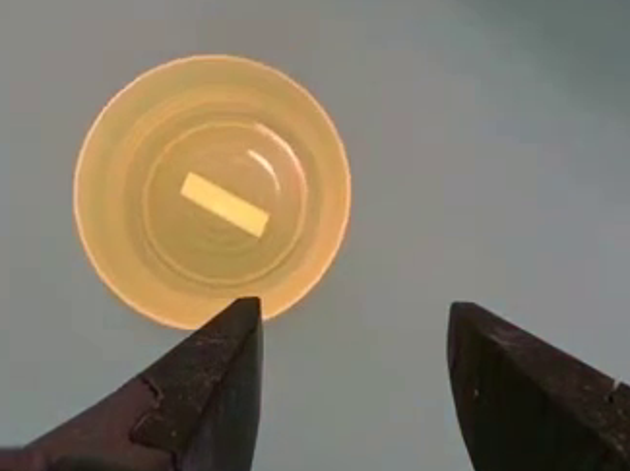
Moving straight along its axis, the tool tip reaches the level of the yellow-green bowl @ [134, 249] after 16.7 cm.
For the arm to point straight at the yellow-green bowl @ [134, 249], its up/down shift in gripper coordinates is 5.9 cm down.
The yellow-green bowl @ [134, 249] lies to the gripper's left.
